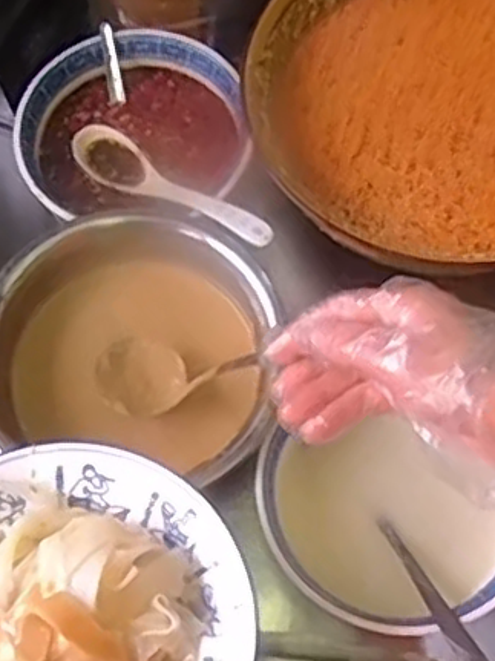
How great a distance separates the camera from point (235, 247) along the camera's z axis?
2.063 ft

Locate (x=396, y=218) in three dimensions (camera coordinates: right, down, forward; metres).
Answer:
(0.105, -0.079, 0.651)

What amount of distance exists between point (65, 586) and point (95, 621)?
0.02 meters

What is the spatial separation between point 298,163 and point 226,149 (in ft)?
0.25

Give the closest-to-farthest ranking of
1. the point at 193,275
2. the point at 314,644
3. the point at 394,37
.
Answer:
the point at 314,644 < the point at 193,275 < the point at 394,37

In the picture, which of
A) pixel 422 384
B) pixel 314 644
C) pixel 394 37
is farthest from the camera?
pixel 394 37

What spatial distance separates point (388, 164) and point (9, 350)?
1.000 ft

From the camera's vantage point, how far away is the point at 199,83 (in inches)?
28.79

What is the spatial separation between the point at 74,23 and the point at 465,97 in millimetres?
356

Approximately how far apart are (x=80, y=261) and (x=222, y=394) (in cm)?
13.7

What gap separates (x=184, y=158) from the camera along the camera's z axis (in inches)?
27.96

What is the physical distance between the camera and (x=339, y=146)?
2.222 ft

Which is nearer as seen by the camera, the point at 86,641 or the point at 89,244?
the point at 86,641

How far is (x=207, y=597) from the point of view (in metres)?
0.47

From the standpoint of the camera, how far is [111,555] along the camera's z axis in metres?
0.45

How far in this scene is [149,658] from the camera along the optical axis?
1.471ft

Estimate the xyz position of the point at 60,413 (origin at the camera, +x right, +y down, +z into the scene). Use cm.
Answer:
(-13.3, 5.9, 62.7)

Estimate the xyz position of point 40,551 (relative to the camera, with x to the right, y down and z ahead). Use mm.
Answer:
(-108, 115, 456)

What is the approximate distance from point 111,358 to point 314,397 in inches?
6.81

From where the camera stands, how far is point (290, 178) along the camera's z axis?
0.65m

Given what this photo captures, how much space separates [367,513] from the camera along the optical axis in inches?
24.20

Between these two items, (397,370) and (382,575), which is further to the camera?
(382,575)
